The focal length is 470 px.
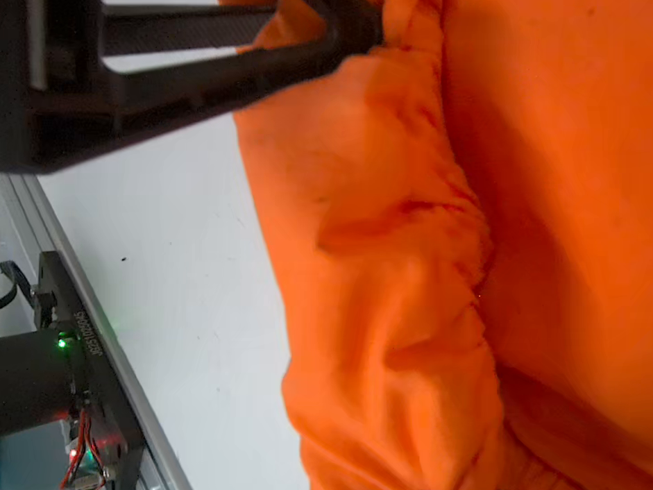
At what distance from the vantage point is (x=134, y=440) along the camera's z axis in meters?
0.335

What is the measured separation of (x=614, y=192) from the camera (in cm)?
8.6

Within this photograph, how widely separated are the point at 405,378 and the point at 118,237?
276mm

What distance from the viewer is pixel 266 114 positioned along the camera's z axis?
12.0cm

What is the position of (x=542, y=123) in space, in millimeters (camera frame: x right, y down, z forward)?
(49, -26, 97)

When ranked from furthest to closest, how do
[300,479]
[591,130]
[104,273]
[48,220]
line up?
[48,220] → [104,273] → [300,479] → [591,130]

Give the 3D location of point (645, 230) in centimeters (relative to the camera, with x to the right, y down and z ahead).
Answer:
(6.5, -0.3, 8.2)

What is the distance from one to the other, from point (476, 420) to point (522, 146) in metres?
0.059

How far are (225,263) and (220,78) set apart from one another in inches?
5.20

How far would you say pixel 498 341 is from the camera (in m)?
0.111

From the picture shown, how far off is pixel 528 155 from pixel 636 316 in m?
0.041

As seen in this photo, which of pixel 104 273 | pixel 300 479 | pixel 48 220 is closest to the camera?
pixel 300 479

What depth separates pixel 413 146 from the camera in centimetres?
10.6

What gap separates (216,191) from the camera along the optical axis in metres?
0.230

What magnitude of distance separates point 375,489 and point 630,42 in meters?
0.102

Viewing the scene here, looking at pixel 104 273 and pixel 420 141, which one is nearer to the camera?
pixel 420 141

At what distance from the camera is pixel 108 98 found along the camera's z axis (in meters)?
0.096

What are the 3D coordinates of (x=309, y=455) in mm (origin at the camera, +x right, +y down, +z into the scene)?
(-3, 46, 112)

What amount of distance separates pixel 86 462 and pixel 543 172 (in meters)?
0.393

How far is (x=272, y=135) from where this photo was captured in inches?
4.68

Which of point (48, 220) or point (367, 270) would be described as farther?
point (48, 220)

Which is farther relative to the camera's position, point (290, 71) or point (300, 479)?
point (300, 479)

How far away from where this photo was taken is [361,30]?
11.7 centimetres
